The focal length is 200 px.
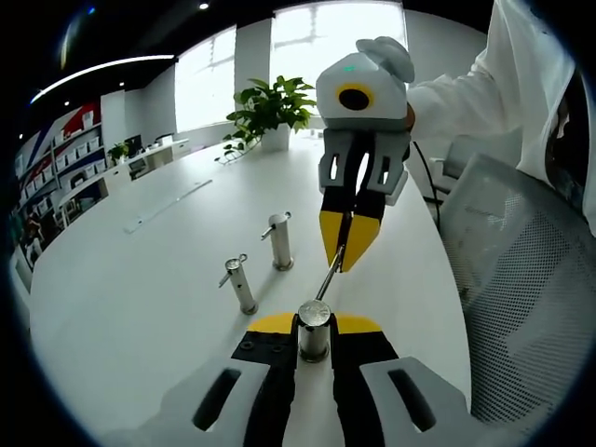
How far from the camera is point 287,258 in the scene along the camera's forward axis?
22.5 centimetres

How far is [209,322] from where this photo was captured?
0.534ft

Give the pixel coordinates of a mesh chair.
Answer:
(521, 278)

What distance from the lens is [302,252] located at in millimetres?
258

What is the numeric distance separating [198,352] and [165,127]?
506.0cm

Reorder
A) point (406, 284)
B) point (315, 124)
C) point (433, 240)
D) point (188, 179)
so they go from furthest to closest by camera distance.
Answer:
point (315, 124), point (188, 179), point (433, 240), point (406, 284)

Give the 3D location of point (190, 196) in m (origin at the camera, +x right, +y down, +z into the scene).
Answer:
(-0.305, -0.083, 0.432)

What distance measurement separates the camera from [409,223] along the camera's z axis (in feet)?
1.06

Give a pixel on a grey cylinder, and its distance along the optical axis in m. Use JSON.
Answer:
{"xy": [315, 329], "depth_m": 0.111}

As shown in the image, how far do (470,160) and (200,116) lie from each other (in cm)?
398.0

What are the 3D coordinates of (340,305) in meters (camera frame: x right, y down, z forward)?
(0.030, 0.078, 0.188)

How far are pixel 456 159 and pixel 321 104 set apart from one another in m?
2.12

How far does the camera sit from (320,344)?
0.12 meters

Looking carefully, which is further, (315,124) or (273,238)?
(315,124)

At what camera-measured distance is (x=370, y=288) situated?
0.675 ft

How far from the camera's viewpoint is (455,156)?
152.4cm

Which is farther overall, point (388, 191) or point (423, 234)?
point (423, 234)

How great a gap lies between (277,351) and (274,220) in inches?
5.74

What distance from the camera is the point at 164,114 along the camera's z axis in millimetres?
2997
